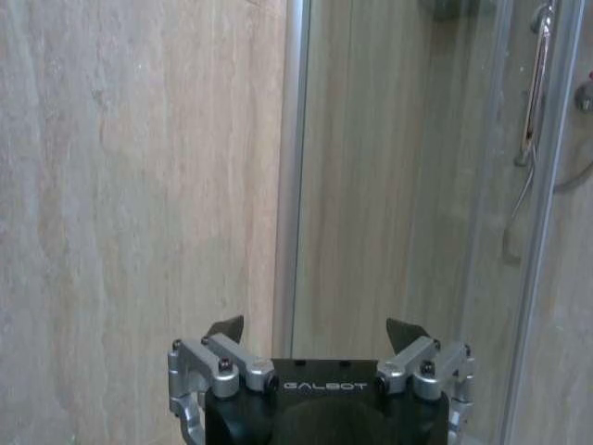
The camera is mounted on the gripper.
The estimated depth of point (25, 127) from the camera is 13.3in.
The depth of point (566, 29) is 15.1in.
In this image, point (209, 314) is behind point (148, 305) by roughly 3.4in.
The range from the camera to point (136, 250) is 17.6in.
The estimated depth of point (440, 165) from the camera is 18.6in.
The camera is separated from point (494, 256) by 17.3in.
